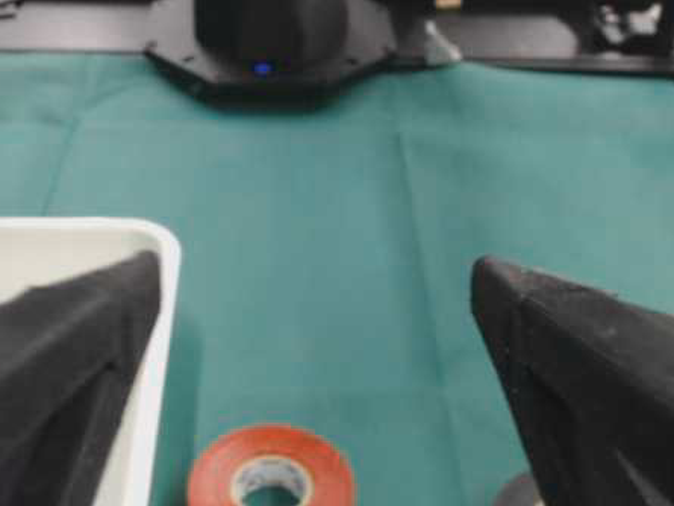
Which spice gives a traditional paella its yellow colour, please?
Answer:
Saffron
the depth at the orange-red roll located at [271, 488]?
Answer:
approximately 46.2 cm
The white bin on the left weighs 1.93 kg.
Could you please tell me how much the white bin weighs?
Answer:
1.93 kg
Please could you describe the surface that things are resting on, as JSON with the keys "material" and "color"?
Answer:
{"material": "cloth", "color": "teal green"}
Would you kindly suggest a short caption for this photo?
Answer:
Gripper above a roll of tape
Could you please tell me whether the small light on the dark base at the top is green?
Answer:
No, it's blue.
